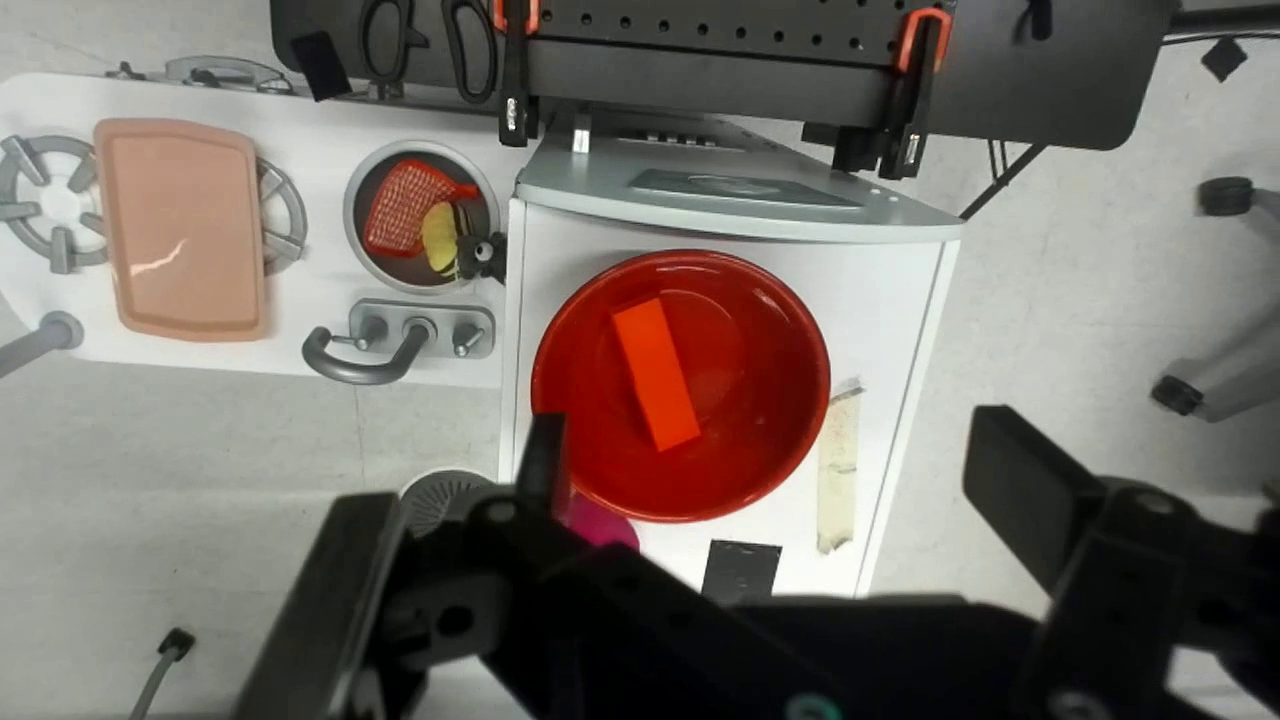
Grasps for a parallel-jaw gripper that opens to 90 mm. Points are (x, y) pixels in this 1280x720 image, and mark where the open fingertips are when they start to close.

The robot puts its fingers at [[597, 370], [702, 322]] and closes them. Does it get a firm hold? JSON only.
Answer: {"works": true}

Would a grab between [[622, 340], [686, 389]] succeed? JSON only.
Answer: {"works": false, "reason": "too_narrow"}

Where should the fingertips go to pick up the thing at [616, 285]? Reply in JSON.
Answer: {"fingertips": [[614, 375], [695, 354]]}

